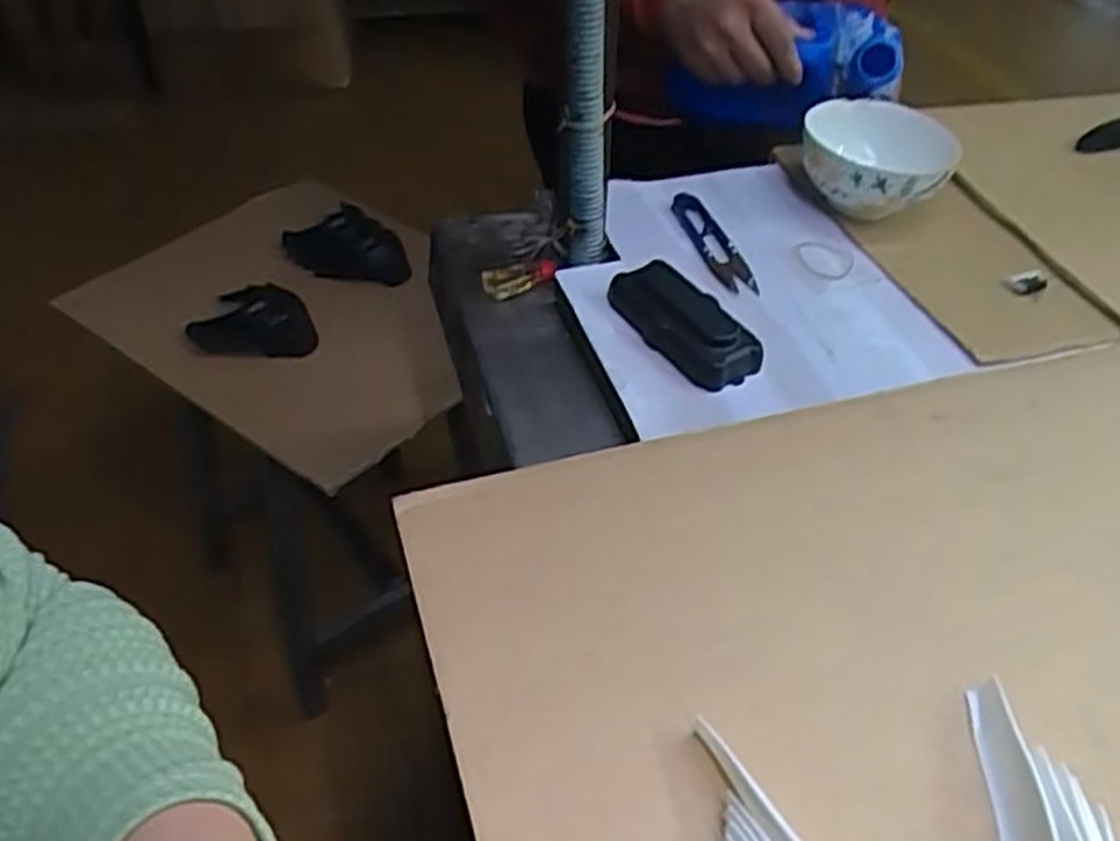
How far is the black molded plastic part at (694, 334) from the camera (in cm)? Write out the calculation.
Edge pixels: (619, 273), (744, 380)
True span: about 10.6 cm
Span in the image = sqrt((744 - 619)^2 + (380 - 273)^2) = 165 px
Focal length: about 900 px
Distance = focal length * true span / span in the image = 900 * 10.6 / 165 = 57.8 cm
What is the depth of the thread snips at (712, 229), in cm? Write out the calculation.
Edge pixels: (682, 192), (755, 293)
True span: about 9.2 cm
Span in the image = sqrt((755 - 682)^2 + (293 - 192)^2) = 125 px
Distance = focal length * true span / span in the image = 900 * 9.2 / 125 = 66.2 cm
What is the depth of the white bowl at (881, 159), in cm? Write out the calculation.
Edge pixels: (802, 157), (961, 157)
True span: about 12.3 cm
Span in the image = 961 - 802 = 159 px
Distance = focal length * true span / span in the image = 900 * 12.3 / 159 = 69.6 cm
